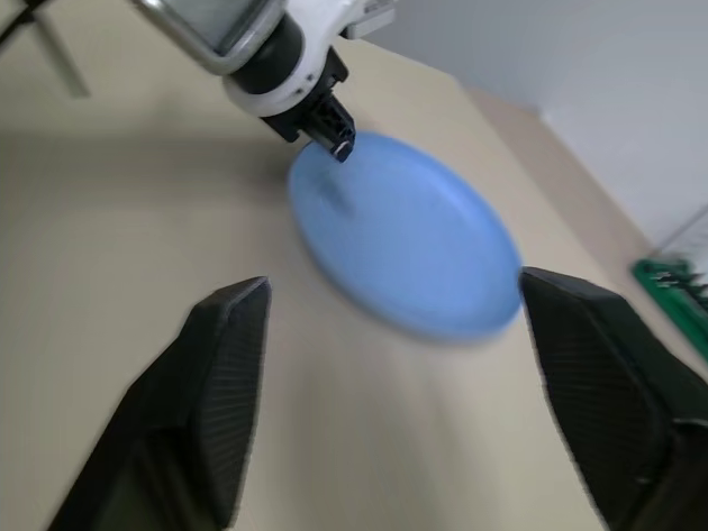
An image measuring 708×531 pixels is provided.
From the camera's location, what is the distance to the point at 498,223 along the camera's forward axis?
0.39 meters

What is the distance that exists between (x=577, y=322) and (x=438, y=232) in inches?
11.46

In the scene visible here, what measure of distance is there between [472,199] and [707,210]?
36.9 centimetres

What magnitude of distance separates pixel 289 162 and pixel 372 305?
5.29 inches

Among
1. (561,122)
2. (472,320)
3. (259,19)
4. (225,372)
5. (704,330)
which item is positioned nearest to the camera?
(225,372)

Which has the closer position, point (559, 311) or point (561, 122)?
point (559, 311)

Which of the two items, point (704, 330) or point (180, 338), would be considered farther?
point (704, 330)

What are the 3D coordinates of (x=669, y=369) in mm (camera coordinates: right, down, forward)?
(44, 15, 62)

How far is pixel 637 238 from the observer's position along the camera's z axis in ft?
2.01

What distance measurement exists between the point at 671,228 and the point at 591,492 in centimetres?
65.0

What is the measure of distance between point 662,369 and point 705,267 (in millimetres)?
646

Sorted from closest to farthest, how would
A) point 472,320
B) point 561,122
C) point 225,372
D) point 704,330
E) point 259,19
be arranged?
point 225,372
point 259,19
point 472,320
point 704,330
point 561,122

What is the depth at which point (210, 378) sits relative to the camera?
0.06 metres

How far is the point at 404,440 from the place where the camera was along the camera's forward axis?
225 millimetres

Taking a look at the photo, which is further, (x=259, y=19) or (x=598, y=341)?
(x=259, y=19)

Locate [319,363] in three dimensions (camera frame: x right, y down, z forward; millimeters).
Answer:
(-18, 51, 232)

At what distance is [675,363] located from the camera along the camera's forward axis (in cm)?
6.3

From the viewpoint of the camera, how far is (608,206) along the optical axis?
639 millimetres

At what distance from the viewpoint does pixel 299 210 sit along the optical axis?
0.28 metres

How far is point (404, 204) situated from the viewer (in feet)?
1.21

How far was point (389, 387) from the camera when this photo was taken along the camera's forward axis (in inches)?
9.56

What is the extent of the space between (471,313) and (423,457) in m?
0.12

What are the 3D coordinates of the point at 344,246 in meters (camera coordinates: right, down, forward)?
(-0.006, -0.013, 0.292)
